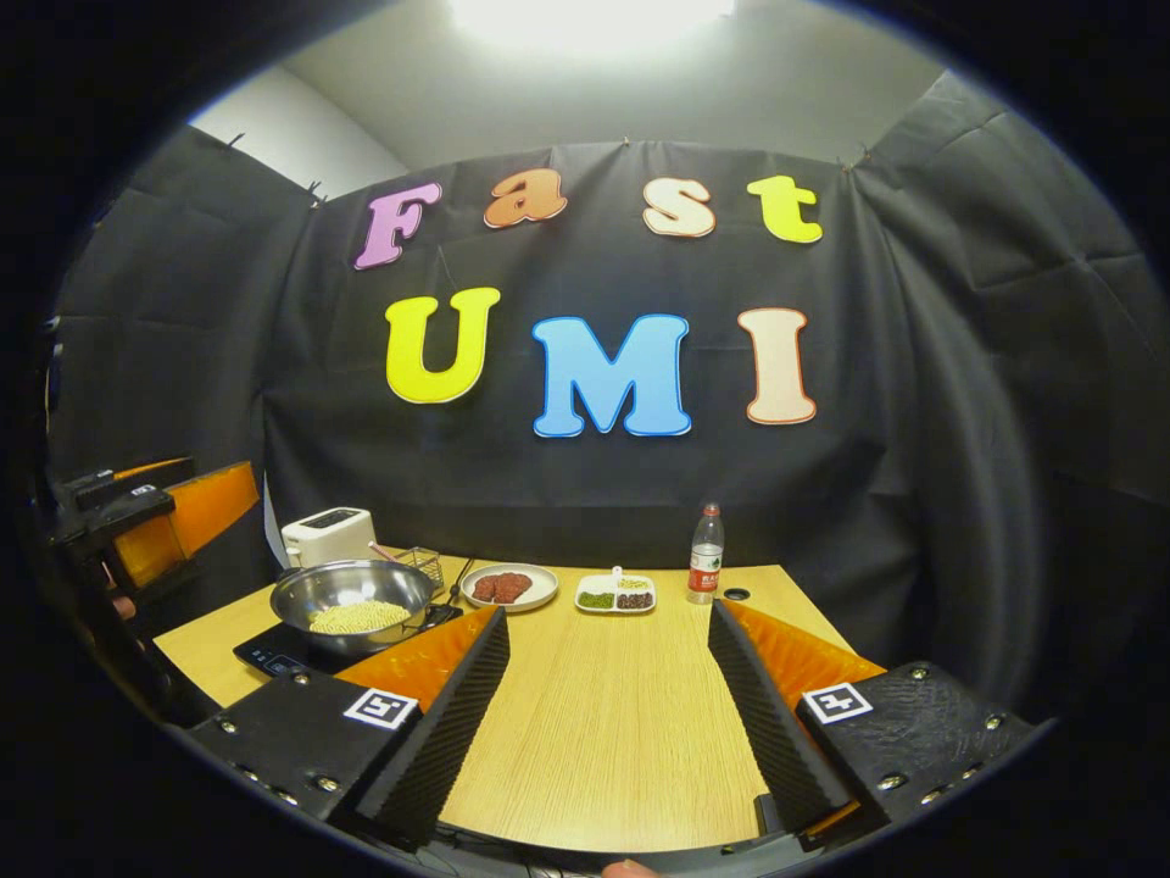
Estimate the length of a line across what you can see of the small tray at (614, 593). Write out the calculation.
True size ~ 16.7 cm
Opposite edges: (577, 589), (658, 592)
Apparent size = sqrt((658 - 577)**2 + (592 - 589)**2) = 81 px
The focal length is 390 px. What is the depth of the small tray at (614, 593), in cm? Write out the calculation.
Depth = focal length * true size / apparent size = 390 * 16.7 / 81 = 80.4 cm
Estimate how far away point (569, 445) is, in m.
0.913
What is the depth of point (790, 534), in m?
0.863
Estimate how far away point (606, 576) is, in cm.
84.2
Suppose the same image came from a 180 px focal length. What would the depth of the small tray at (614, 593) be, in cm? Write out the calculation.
Depth = focal length * true size / apparent size = 180 * 16.7 / 81 = 37.1 cm
